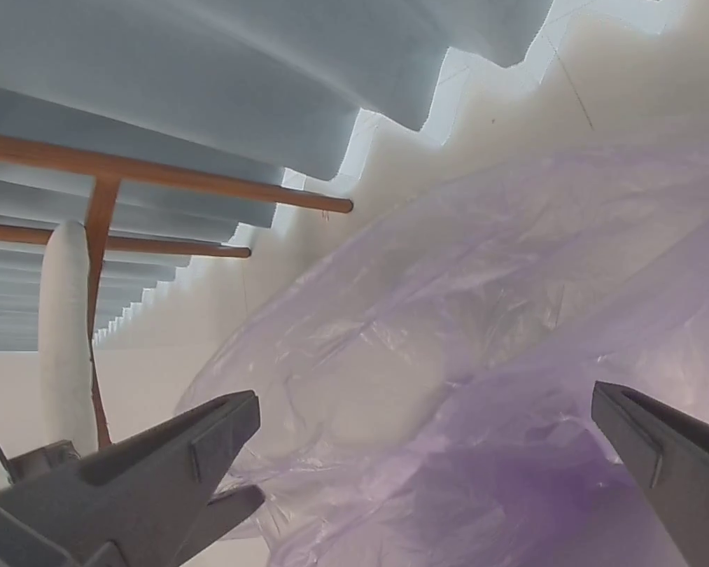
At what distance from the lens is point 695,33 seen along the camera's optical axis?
244 millimetres

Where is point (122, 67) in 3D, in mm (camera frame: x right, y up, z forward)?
(-286, 235, 351)

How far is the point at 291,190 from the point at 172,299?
0.892m

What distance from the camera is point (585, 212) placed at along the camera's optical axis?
360 mm

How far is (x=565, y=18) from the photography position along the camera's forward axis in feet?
1.183

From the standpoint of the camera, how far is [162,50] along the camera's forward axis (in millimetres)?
369

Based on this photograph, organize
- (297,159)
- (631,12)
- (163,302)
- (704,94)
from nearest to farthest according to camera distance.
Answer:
(704,94) → (631,12) → (297,159) → (163,302)

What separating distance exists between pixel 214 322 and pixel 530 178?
88.9 cm

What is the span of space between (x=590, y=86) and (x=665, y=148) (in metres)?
0.128

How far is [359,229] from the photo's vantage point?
2.061 feet

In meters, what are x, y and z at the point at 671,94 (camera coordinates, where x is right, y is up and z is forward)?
(0.365, 0.212, 0.281)

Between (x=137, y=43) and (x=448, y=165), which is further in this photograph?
(x=448, y=165)

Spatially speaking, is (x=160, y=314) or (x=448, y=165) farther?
(x=160, y=314)

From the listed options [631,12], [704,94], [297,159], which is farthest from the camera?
[297,159]

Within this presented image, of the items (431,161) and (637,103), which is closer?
(637,103)

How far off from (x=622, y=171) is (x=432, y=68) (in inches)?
11.85

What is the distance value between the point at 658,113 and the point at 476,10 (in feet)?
0.822

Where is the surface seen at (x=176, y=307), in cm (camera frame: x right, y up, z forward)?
(-60.5, -9.3, 120.9)

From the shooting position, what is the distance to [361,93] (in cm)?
40.7

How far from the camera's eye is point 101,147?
39.8 centimetres

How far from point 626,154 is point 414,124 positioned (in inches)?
11.66

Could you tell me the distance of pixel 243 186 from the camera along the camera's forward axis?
0.494m

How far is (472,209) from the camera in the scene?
463 millimetres
